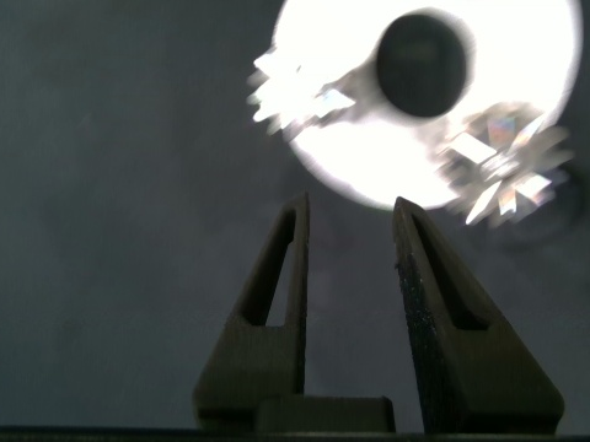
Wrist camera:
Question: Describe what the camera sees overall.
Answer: Two black gripper fingers point up from the bottom of the frame over a plain dark surface. Near the top is a very bright, overexposed white disc with a dark round hole, and two shiny spiky pieces sit at its lower left and lower right edges.

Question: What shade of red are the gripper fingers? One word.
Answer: Black

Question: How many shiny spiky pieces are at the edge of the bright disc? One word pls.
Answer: Two

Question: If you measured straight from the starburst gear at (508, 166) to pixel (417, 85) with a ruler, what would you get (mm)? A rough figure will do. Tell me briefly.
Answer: About 64 mm apart.

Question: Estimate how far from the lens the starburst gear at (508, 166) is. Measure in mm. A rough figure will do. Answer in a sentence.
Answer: I'd say 201 mm.

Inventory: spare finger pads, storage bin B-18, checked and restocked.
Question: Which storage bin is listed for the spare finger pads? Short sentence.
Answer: The spare finger pads are in bin B-18.

